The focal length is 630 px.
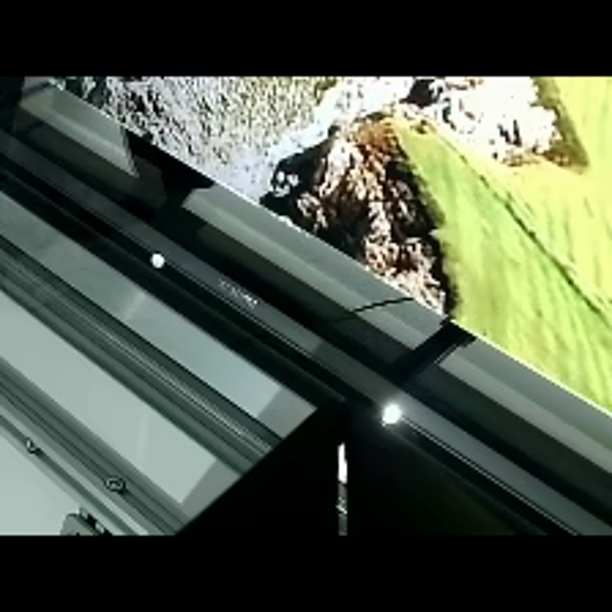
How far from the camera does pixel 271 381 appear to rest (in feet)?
1.00

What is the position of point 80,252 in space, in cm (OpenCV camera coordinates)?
(-10.1, -4.7, 34.1)

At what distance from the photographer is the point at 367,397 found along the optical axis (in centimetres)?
28.5

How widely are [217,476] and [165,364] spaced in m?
0.06

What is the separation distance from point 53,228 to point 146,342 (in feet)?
0.27

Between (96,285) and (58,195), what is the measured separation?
2.09 inches

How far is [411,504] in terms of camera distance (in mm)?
108

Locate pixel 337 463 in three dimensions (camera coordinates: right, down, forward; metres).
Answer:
(0.017, 0.028, 0.144)

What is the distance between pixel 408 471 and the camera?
0.12 m

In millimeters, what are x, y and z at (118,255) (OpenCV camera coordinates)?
(-78, -45, 331)

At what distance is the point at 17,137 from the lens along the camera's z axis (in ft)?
1.11

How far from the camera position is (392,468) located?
0.12m

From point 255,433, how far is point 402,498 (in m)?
0.20

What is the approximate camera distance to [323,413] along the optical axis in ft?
0.50

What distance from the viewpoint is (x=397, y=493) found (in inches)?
4.43

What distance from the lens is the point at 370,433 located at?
140 millimetres

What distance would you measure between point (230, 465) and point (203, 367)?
52 mm
